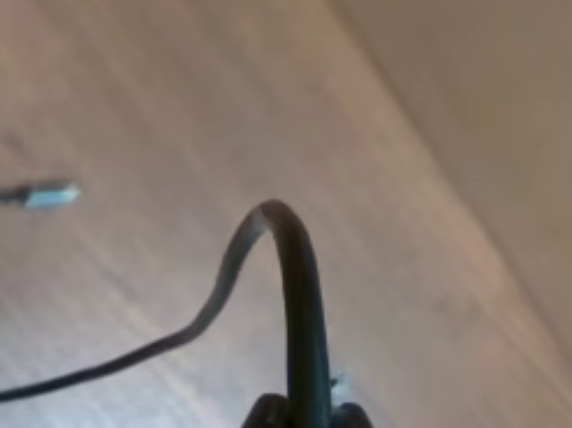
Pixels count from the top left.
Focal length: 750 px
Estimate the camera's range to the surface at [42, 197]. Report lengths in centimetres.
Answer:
45.3 cm
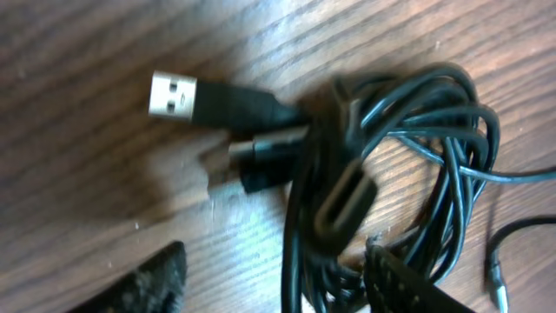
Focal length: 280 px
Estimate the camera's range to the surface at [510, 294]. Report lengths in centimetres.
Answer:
20.9 cm
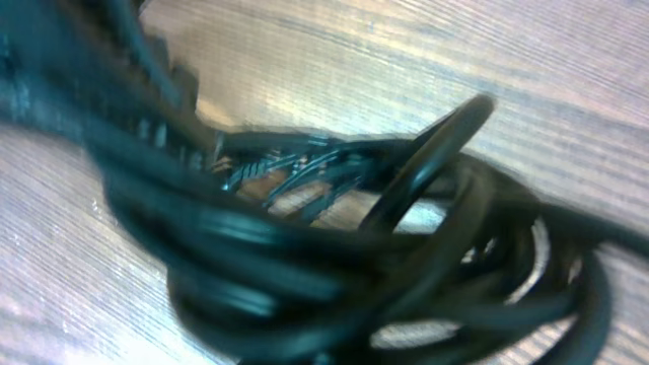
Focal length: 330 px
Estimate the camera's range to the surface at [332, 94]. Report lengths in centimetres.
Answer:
21.8 cm
